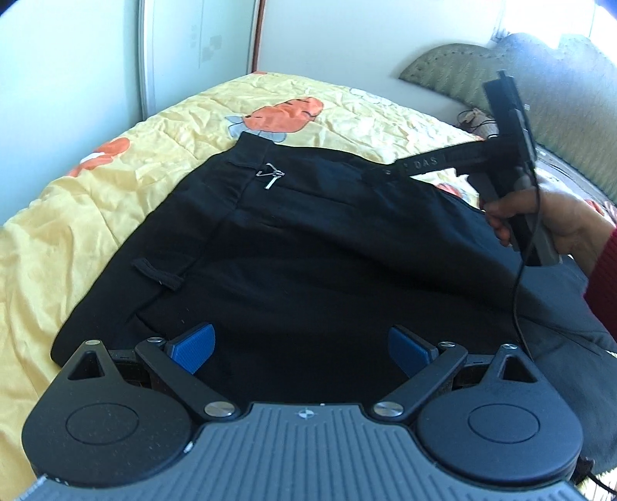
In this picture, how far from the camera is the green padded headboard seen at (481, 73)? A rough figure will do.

93 cm

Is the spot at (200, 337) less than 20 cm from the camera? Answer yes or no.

Yes

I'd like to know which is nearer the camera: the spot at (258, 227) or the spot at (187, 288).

The spot at (187, 288)

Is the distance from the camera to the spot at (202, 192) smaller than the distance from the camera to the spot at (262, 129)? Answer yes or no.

Yes

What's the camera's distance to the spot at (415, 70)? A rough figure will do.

105 cm

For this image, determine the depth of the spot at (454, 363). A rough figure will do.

8 cm

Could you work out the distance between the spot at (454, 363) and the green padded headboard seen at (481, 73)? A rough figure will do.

145 cm

